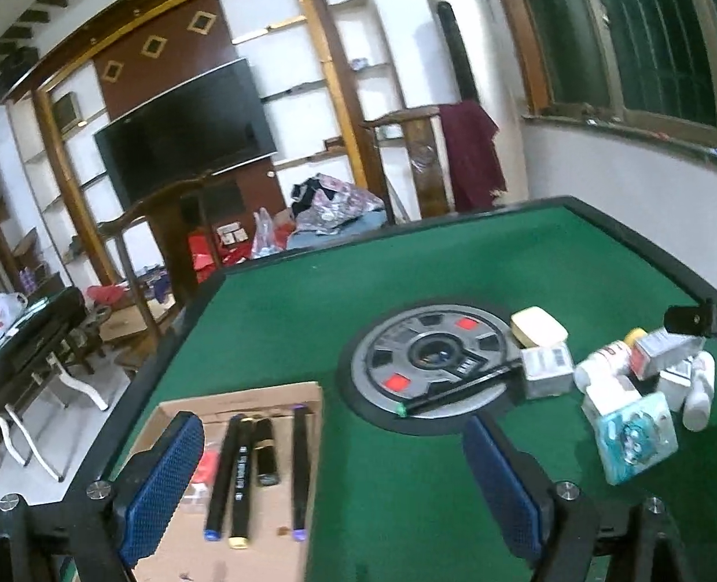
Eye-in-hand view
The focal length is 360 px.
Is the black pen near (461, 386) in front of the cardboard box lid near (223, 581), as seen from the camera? Nope.
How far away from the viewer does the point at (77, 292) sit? 143.0 cm.
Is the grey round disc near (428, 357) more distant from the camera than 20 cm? Yep.
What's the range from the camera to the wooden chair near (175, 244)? 96.4 cm.
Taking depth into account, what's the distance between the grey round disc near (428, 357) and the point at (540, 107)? 200.3 cm.
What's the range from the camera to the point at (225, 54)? 180.8 cm.
